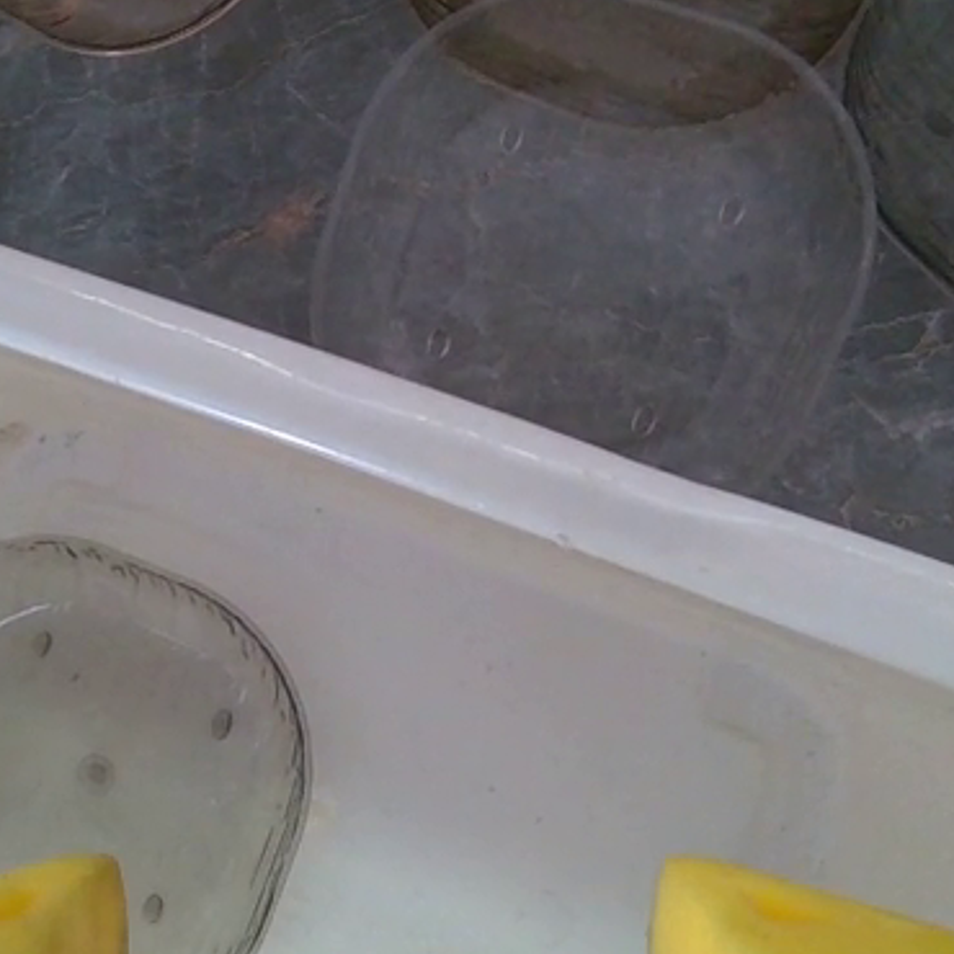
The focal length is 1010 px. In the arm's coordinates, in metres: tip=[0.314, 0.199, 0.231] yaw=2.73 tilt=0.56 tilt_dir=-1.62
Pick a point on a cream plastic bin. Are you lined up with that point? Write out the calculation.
Cream plastic bin: pixel (578, 663)
Where the gripper would land: (544, 692)
Offset right in the image ≈ 0.011 m
Offset up in the image ≈ 0.008 m
Image right, in the arm's axes = (cos(yaw), sin(yaw)) = (cos(2.73), sin(2.73)) = (-0.916, 0.400)
Image up, in the arm's axes = (-sin(yaw), cos(yaw)) = (-0.400, -0.916)
Move = offset right × image right + offset up × image up = 0.011 × (-0.916, 0.400) + 0.008 × (-0.400, -0.916) = (-0.013, -0.003) m
Target = tip + move = (0.314, 0.199) + (-0.013, -0.003) = (0.301, 0.196) m
Distance to move = √((-0.013)² + (-0.003)²) = 0.013 m
Lined up (within 0.02 m)? 0.013 < 0.02, so yes
